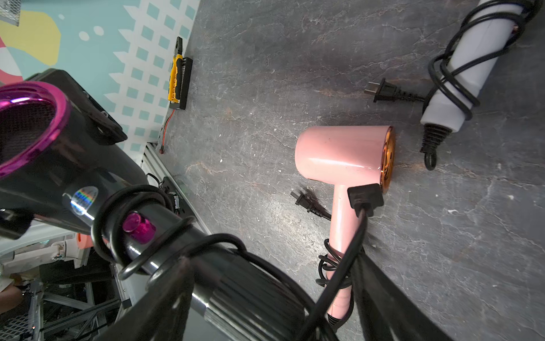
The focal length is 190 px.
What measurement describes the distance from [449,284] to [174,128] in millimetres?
686

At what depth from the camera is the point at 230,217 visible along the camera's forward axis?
1.424 ft

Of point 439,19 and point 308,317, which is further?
point 439,19

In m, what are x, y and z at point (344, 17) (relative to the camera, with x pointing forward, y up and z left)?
(0.301, 0.226, -0.115)

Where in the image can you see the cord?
(357, 238)

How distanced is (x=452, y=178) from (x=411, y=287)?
0.130 meters

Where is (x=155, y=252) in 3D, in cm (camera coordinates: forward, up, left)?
(10.4, -4.1, 6.3)

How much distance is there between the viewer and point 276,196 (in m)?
0.363

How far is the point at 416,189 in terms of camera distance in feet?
0.796

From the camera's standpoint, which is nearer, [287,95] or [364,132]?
[364,132]

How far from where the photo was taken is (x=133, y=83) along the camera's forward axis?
0.606 m

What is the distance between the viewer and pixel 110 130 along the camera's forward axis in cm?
14.3

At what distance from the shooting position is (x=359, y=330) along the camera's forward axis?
0.274 metres

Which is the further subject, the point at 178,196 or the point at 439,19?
the point at 178,196

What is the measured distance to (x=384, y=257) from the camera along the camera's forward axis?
260 mm

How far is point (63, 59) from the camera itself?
1.573 feet

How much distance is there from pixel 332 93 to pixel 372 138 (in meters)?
0.129

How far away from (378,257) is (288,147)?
0.677ft
